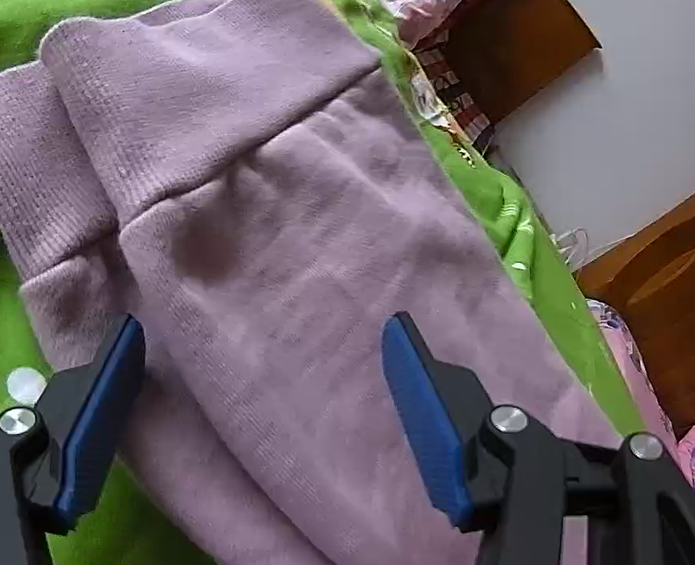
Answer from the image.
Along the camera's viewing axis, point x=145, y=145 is 12cm out.
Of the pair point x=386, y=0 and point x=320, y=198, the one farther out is point x=386, y=0.
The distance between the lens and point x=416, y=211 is 18cm.
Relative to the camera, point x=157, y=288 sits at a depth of 11cm.
